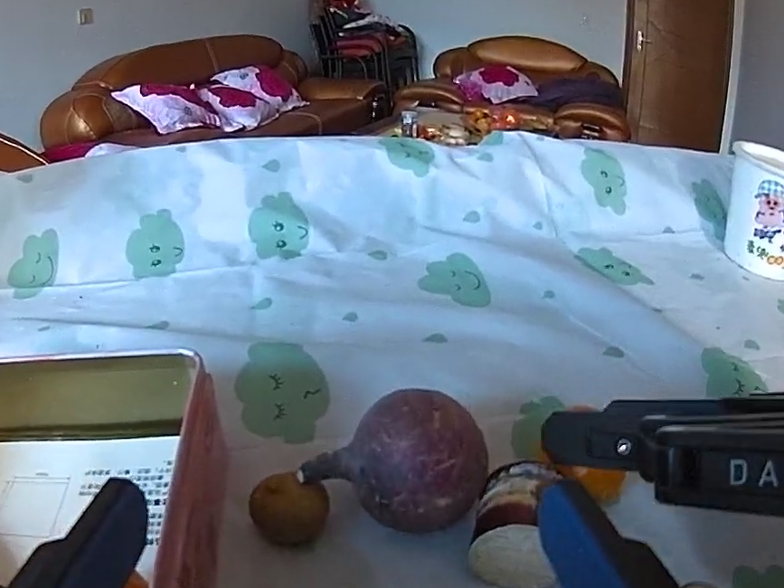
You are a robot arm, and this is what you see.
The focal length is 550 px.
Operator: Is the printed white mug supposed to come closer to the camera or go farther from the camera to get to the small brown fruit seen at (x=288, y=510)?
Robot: Closer.
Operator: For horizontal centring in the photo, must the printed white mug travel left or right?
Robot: Left.
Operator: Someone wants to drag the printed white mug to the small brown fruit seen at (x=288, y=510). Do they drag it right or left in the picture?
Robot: Left.
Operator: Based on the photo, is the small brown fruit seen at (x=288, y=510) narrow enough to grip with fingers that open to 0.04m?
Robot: Yes.
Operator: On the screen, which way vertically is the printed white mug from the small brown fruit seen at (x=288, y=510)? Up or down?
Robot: Up.
